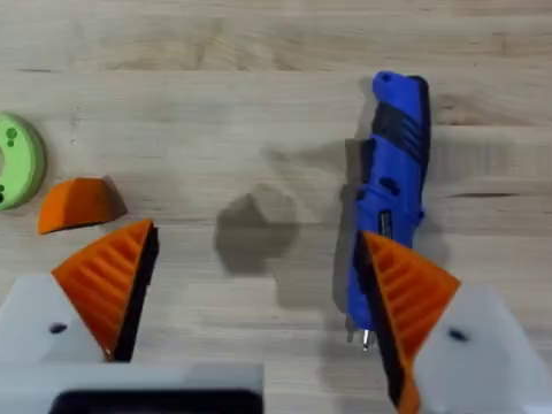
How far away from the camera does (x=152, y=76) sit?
0.369 meters

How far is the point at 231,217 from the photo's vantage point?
373mm

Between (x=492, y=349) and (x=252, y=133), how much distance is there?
291 mm

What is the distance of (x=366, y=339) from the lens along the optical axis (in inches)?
14.31

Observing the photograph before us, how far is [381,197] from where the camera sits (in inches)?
12.97

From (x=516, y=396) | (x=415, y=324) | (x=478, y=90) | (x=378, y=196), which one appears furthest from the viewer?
(x=478, y=90)

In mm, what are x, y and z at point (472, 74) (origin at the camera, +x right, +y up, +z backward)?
(166, 113, -362)

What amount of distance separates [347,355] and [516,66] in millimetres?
287

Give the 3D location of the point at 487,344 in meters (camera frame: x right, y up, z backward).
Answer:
(0.052, -0.034, -0.106)

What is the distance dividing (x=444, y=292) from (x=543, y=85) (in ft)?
1.040

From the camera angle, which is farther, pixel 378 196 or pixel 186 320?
pixel 186 320

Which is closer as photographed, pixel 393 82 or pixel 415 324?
pixel 415 324

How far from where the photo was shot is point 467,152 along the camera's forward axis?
365mm

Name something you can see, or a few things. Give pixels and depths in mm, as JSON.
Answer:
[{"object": "screwdriver", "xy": [390, 183], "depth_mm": 329}]

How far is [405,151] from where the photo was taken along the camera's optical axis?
1.077 feet

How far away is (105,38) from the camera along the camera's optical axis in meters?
0.368

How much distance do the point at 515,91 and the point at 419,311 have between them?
0.315m

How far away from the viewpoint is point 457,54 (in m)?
0.361
